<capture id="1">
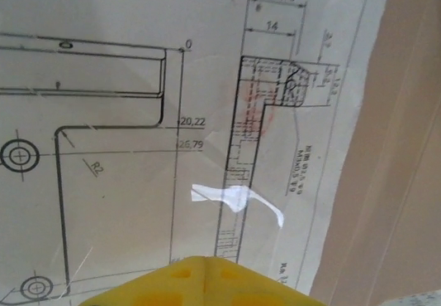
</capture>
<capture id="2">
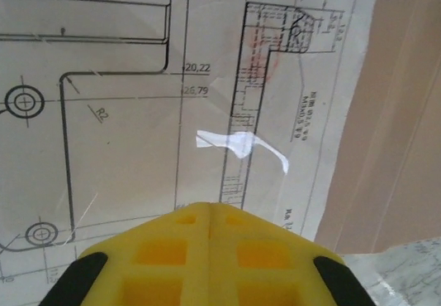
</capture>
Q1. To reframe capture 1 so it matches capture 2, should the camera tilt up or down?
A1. down

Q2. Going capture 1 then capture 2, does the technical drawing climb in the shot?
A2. yes

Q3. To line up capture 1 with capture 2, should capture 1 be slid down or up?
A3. up

